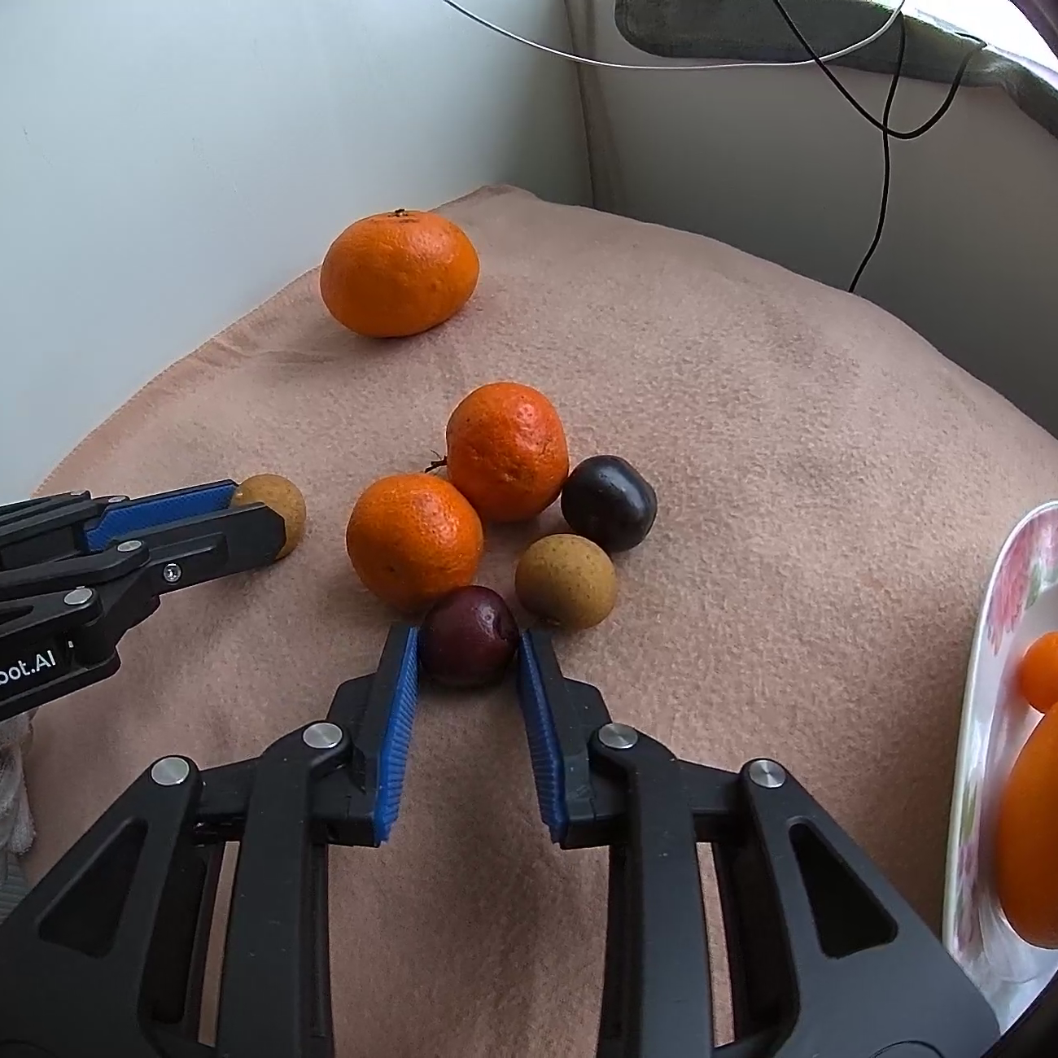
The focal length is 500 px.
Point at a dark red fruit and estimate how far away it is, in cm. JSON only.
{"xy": [466, 637], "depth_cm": 11.4}
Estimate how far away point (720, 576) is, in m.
0.12
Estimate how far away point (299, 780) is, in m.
0.07
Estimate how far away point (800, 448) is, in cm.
14.1
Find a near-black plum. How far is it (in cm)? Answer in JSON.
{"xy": [609, 503], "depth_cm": 12.9}
